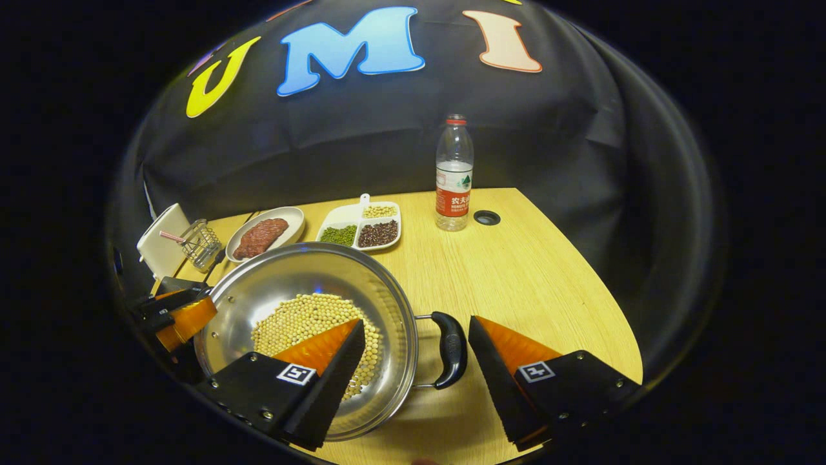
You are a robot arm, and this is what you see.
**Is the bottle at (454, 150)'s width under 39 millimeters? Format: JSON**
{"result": false}

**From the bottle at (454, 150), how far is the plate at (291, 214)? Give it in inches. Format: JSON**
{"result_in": 15.6}

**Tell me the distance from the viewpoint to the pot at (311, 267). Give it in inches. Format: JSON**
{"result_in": 9.4}

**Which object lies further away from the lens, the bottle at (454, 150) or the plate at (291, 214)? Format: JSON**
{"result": "plate"}

